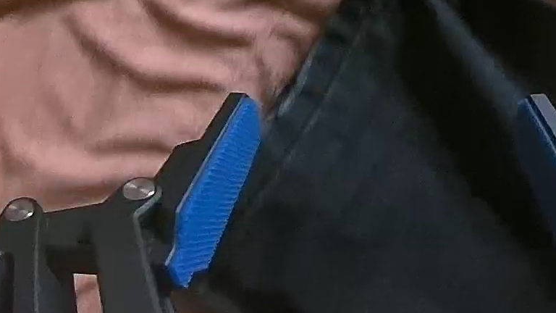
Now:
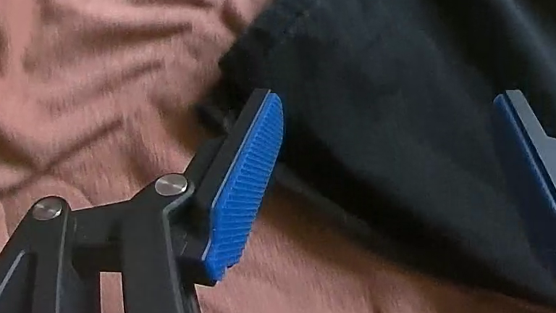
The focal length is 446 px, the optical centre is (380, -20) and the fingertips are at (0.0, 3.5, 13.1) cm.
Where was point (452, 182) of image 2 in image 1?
out of view
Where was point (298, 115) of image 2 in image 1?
[278, 291]
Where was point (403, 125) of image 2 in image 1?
[396, 284]
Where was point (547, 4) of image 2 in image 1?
out of view
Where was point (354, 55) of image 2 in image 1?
[335, 215]
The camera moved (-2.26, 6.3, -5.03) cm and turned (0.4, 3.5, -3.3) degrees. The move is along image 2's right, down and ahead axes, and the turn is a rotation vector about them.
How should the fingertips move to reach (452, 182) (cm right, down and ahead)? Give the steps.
In image 1: out of view, so can't triangulate
Estimated depth ≈ 21.2 cm
Right of the camera ≈ 3.8 cm
Down from the camera ≈ 10.5 cm
Offset = (right, down, depth) - fingertips = (3.8, 10.5, 21.2) - (0.0, 3.5, 13.1) = (3.8, 7.0, 8.1) cm
Between the fingers? no
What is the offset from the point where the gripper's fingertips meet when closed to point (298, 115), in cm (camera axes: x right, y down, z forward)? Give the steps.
In image 1: (278, 291)
Lens distortion: too large to triangulate
Estimated depth ≈ 20.4 cm
Right of the camera ≈ -3.9 cm
Down from the camera ≈ 6.5 cm
Offset = (right, down, depth) - fingertips = (-3.9, 6.5, 20.4) - (0.0, 3.5, 13.1) = (-3.9, 3.0, 7.3) cm
Between the fingers? no
